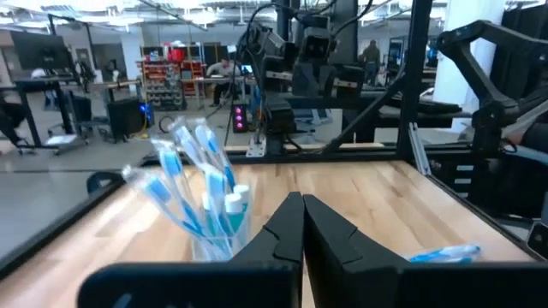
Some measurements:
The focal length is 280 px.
pixel x=423, y=33 distance to camera = 66.1 centimeters.
farther target (pixel x=384, y=255, pixel x=419, y=145) = Pixel x=419, y=145.
pixel x=330, y=253 compared to pixel x=275, y=136, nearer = Pixel x=330, y=253.
more remote of pixel x=310, y=234 and pixel x=272, y=248 = Pixel x=310, y=234.
distance pixel x=275, y=136 to pixel x=310, y=234 = 70.8 centimeters.
line length pixel x=272, y=248 to pixel x=384, y=255 = 2.5 centimeters.
pixel x=423, y=33 → pixel x=419, y=145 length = 27.5 centimeters.
